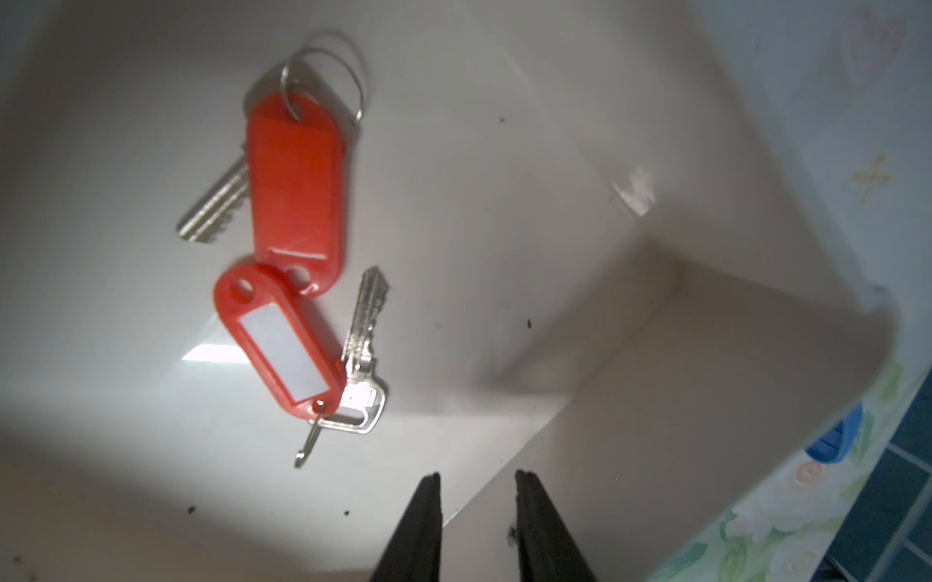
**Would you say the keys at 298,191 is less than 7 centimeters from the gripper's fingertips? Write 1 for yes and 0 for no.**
0

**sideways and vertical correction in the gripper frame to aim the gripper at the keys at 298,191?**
left 5.1 centimeters, then up 7.2 centimeters

